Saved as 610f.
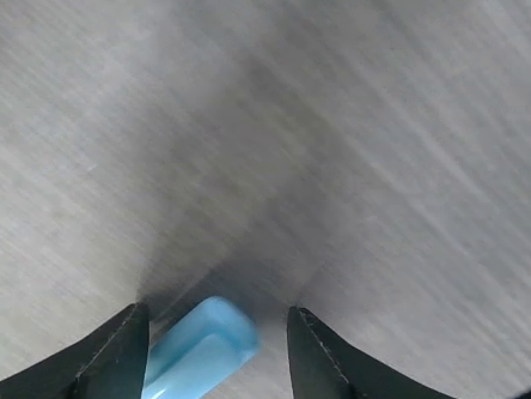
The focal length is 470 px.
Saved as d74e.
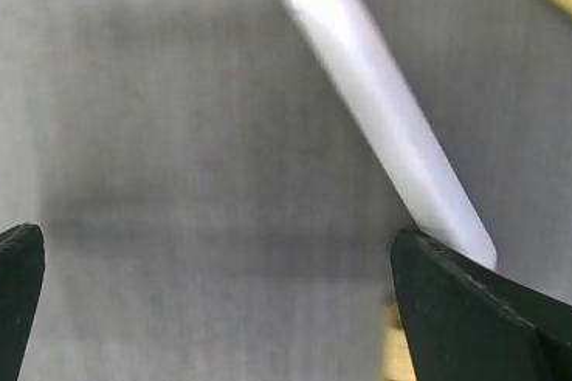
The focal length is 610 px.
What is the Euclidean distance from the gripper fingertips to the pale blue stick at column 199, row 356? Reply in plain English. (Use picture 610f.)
Close to 1.8 cm.
